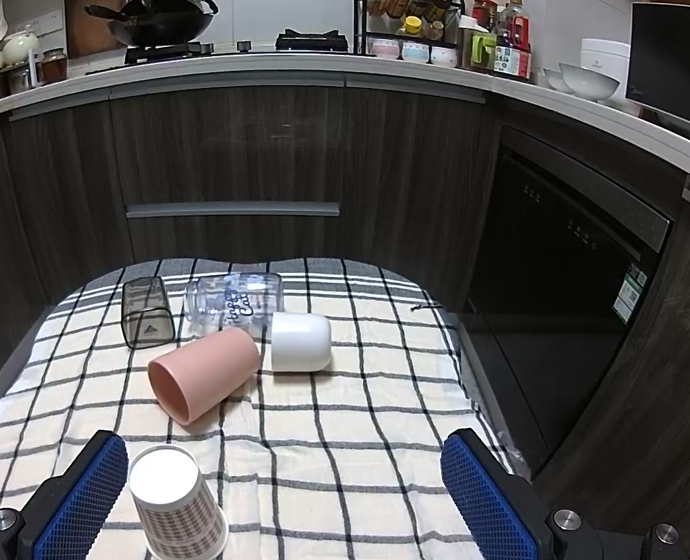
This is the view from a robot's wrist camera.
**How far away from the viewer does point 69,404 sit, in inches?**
14.1 inches.

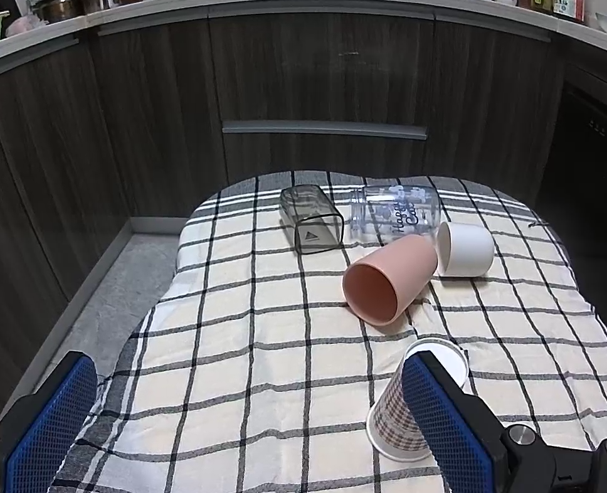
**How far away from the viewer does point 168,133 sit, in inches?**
41.8 inches.

